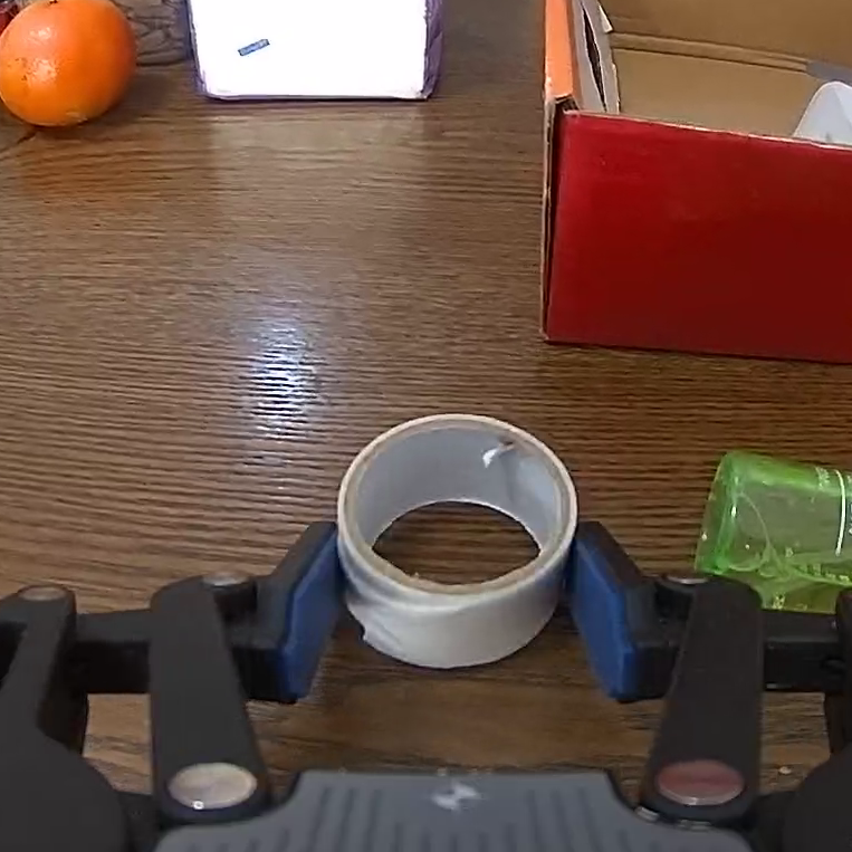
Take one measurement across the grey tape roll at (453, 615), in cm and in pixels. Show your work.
Actual span: about 4.8 cm
Edge pixels: (457, 414), (457, 668)
Apparent span = 668 - 414 = 254 px
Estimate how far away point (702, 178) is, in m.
0.18
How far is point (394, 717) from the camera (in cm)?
14.7
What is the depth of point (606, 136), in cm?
17.7
